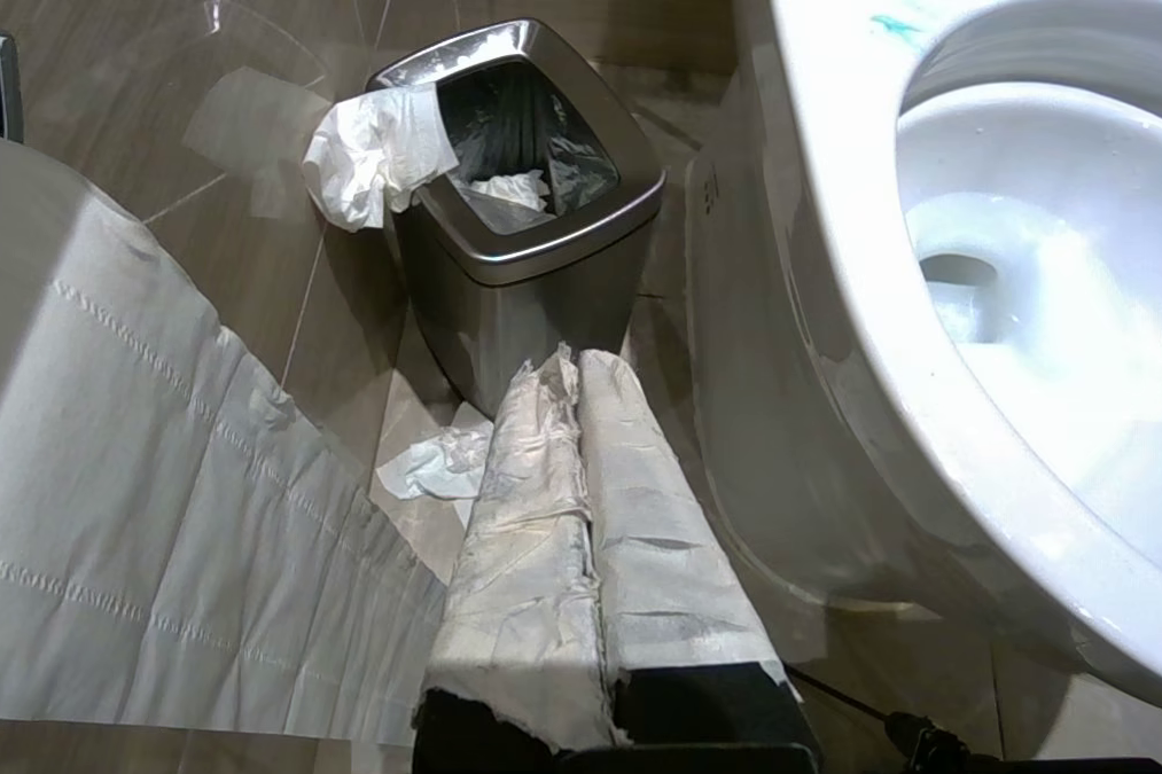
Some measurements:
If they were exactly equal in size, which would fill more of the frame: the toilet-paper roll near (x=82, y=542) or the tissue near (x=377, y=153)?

The toilet-paper roll.

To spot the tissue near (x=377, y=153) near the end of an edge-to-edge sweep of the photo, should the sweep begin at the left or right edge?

Right.

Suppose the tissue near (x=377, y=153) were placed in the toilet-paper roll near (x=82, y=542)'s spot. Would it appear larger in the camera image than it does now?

Yes.

